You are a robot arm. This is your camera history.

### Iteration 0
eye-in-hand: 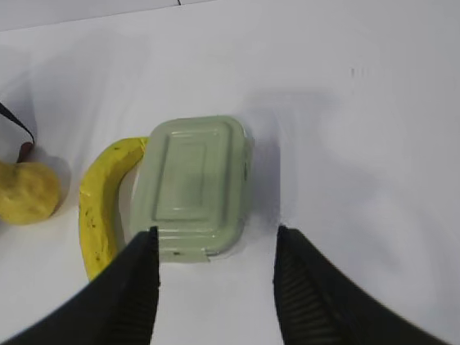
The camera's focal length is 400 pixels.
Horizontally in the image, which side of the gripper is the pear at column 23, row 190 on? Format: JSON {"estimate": "left"}
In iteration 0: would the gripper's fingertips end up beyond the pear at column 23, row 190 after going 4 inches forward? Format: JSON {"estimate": false}

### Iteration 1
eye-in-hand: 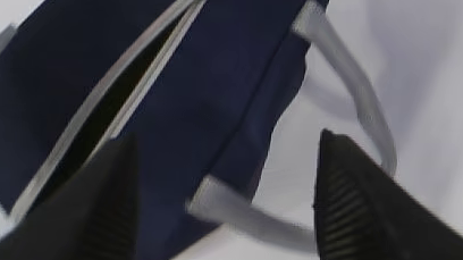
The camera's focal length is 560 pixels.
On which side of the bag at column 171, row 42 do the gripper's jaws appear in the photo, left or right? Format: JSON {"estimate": "right"}
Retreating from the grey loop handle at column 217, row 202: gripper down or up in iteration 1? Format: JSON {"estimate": "up"}
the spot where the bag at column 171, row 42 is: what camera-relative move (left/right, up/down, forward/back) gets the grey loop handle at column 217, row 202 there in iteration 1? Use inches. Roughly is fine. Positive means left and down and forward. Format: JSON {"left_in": 1, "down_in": -3, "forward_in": 0}
